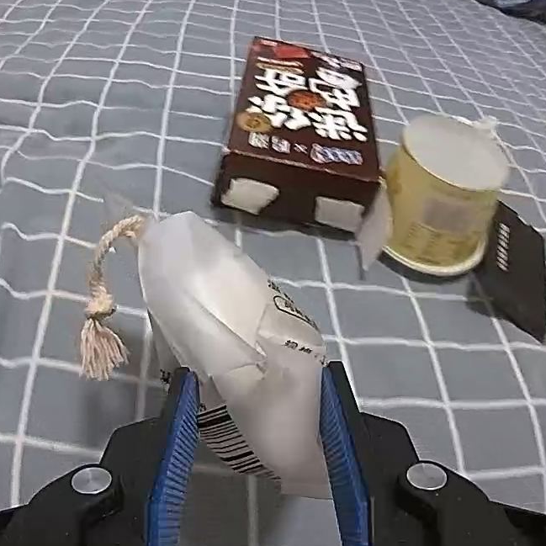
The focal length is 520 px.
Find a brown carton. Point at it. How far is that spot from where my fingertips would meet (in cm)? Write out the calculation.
Where the fingertips would meet: at (254, 396), depth ≈ 13.1 cm
Brown carton: at (304, 129), depth ≈ 30.0 cm
Ahead = object depth − fingertip depth = 30.0 − 13.1 = 16.9 cm
Right of the fingertips ≈ 2.9 cm
Down from the fingertips ≈ -11.3 cm
Total distance = √(ahead² + right² + down²) = √(16.9² + 2.9² + (-11.3)²) = 20.5 cm
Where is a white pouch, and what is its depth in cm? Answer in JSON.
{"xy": [236, 331], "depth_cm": 12.7}
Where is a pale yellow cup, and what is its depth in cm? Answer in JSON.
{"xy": [447, 197], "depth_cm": 26.2}
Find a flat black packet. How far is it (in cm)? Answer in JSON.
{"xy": [514, 273], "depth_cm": 30.1}
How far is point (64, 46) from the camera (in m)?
0.42
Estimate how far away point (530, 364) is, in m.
0.26
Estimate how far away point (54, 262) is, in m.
0.25
